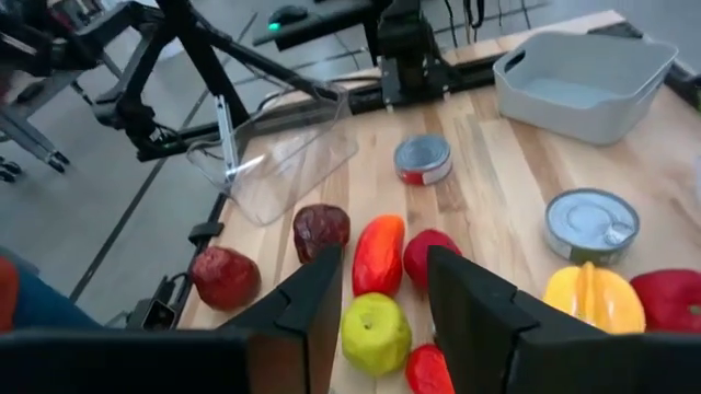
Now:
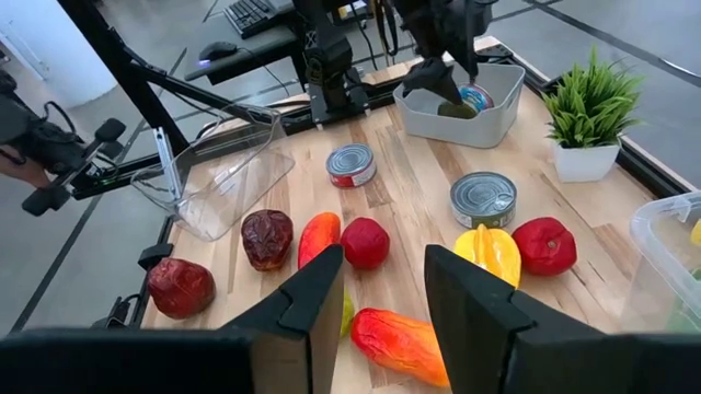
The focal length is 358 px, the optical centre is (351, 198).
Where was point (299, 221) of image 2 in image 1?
[357, 219]
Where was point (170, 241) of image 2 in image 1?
[221, 219]
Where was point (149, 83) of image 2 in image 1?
[213, 48]
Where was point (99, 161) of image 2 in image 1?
[163, 125]
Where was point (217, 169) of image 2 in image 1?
[275, 145]
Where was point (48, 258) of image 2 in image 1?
[123, 205]
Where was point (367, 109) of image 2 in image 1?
[446, 93]
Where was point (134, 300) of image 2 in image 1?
[180, 279]
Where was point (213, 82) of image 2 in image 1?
[280, 48]
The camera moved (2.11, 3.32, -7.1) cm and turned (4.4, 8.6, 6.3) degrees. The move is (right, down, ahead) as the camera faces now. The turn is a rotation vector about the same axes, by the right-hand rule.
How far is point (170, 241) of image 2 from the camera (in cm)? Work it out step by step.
Match in image 1: (221, 219)
Lens distortion: small
Corrected for the turn = (221, 219) rotated by (-4.4, -8.6, -6.3) degrees = (160, 268)
Parallax in y = 268 − 241 = 27 px
Pixels from centre = 268 − 198 = 70 px
Depth = (focal length × move down − pixels from centre × move ahead) / parallax = (358 × 3.32 − 70 × (-7.1)) / 27 = (1188.56 − (-497)) / 27 = 1685.56 / 27 = 62.4 cm
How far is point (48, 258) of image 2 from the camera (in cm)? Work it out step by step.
Match in image 1: (123, 205)
Lens distortion: small
Corrected for the turn = (123, 205) rotated by (-4.4, -8.6, -6.3) degrees = (41, 267)
Parallax in y = 267 − 258 = 9 px, too small to triangulate
Estimated depth ≈ 213.9 cm
